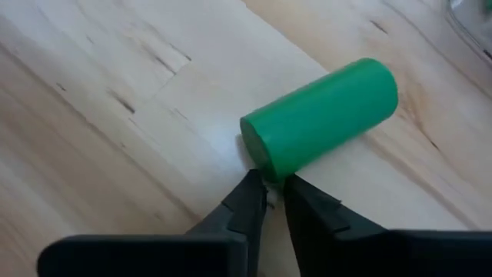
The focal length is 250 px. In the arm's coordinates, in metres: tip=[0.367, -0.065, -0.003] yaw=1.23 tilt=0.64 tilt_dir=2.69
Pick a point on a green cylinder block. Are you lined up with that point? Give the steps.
Green cylinder block: at (323, 115)
Going straight down, the gripper lands at: (275, 183)
Error right in the picture ~ 0.014 m
Error up in the picture ~ 0.022 m
Picture right, in the arm's axes = (cos(yaw), sin(yaw)) = (cos(1.23), sin(1.23)) = (0.334, 0.942)
Picture up, in the arm's axes = (-sin(yaw), cos(yaw)) = (-0.942, 0.334)
Move = error right * picture right + error up * picture up = 0.014 * (0.334, 0.942) + 0.022 * (-0.942, 0.334) = (-0.016, 0.021) m
New position = tip + move = (0.367, -0.065) + (-0.016, 0.021) = (0.351, -0.044) m
Length of the move = sqrt((-0.016)**2 + 0.021**2) = 0.026 m
Lined up (within 0.02 m)? 0.026 >= 0.02, so no
